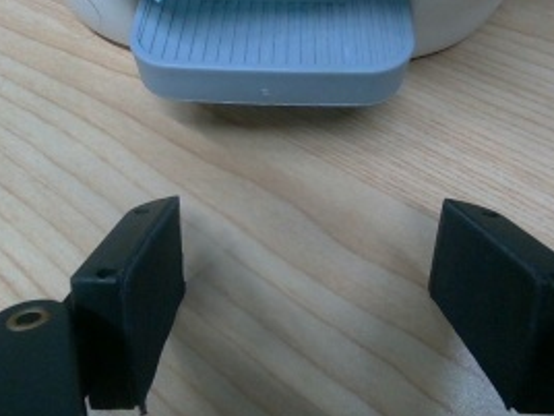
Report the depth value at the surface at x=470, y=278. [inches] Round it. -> 3 inches
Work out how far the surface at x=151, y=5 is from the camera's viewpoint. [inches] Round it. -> 4 inches
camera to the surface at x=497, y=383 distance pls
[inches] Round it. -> 3 inches
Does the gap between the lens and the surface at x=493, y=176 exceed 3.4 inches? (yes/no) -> Yes
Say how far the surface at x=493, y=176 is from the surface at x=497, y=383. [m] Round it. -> 0.07 meters
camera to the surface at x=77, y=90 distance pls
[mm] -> 139 millimeters
